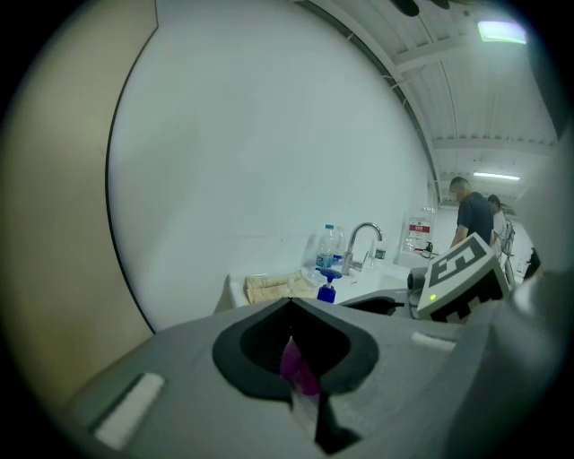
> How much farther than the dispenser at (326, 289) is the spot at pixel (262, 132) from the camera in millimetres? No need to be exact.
159 mm
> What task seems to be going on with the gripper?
Unclear; the gripper is near a sink area
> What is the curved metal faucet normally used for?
It is used to supply running water, such as for washing hands or dishes.
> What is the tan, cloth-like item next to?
The blue pump bottle
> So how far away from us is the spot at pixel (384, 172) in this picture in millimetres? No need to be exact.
811 mm
